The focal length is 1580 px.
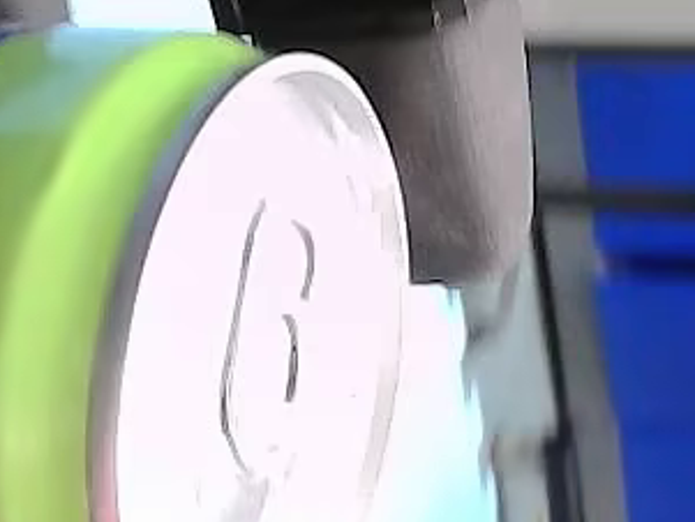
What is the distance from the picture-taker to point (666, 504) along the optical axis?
338.7 centimetres

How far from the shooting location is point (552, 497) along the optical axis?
10.452 ft

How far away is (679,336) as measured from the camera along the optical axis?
303.7 cm

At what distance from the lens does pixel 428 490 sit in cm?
66.9

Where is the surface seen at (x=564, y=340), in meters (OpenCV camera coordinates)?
(0.441, 0.162, 3.163)

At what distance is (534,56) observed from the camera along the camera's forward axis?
2.718 meters

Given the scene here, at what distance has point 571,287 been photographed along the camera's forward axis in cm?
306.3

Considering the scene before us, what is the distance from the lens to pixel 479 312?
2.520 metres

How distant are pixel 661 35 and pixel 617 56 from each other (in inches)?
3.47

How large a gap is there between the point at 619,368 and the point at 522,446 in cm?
42.3

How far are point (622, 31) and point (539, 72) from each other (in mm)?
177

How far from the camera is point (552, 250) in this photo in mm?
3016

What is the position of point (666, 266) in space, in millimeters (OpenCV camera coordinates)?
(614, 11, 2965)

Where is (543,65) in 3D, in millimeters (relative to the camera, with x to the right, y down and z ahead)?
(346, -343, 2726)

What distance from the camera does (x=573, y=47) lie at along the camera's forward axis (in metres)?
2.685

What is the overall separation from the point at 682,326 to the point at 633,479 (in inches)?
19.41
